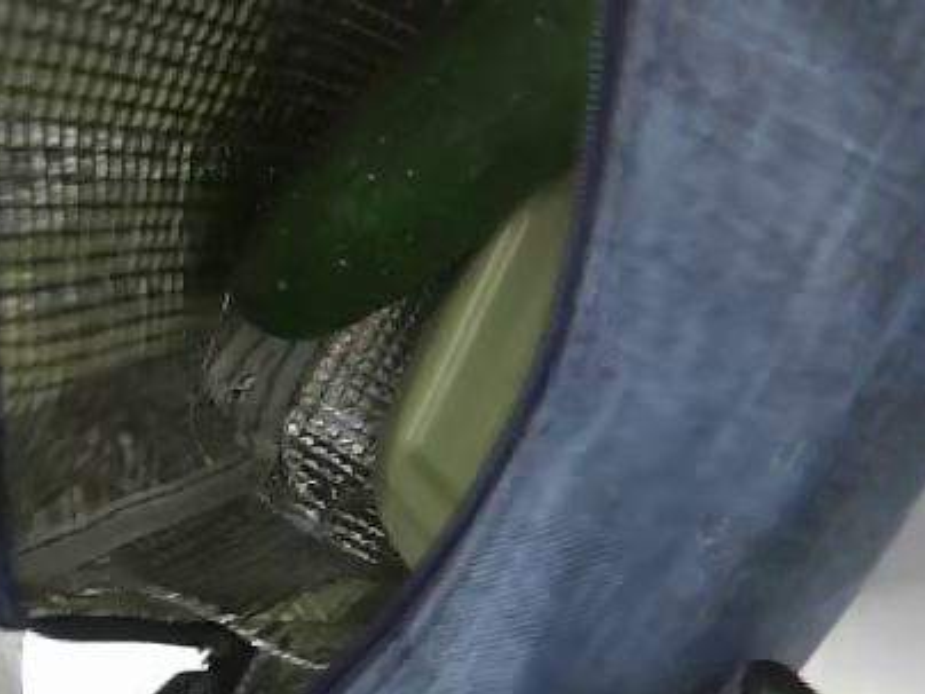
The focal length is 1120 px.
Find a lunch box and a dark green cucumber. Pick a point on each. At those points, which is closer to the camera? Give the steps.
Lunch box: at (477, 379), depth ≈ 25.6 cm
Dark green cucumber: at (410, 161), depth ≈ 23.1 cm
Comparison: 23.1 < 25.6
Answer: dark green cucumber
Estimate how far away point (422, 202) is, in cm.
23.5
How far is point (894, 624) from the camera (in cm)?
25.2
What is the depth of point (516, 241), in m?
0.25
